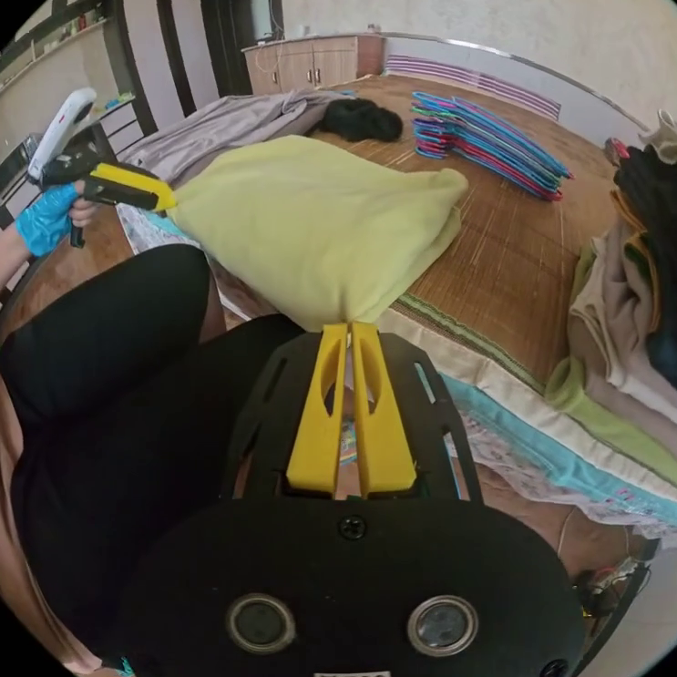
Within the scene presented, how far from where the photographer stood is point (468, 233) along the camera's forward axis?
35.8 centimetres

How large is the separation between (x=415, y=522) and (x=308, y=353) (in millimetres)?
70

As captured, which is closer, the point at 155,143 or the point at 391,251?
the point at 391,251

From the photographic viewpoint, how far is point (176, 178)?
435 mm

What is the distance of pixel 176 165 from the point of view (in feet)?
1.460

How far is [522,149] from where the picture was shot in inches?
13.64

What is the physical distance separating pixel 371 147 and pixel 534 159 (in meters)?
0.383

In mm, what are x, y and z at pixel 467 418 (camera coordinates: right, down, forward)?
(171, 108, 304)

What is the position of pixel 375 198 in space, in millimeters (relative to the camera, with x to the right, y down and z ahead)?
(50, -193, 317)

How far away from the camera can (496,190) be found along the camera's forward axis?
431 mm

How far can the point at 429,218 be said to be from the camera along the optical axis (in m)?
0.300

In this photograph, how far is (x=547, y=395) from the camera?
23.1cm

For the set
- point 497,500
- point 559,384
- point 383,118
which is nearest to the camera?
point 559,384

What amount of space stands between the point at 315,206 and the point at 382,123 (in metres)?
0.451

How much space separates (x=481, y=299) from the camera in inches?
11.75

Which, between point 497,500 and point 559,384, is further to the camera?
point 497,500

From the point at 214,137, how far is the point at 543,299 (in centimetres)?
87.2

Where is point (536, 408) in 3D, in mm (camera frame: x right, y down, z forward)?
(230, 85, 238)

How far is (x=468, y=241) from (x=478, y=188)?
207 millimetres

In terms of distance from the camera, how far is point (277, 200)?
0.986 feet

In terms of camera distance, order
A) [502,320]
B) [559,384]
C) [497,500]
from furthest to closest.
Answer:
[497,500] > [502,320] > [559,384]

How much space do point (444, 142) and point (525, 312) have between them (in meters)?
0.454

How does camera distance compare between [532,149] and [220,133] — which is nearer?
[532,149]
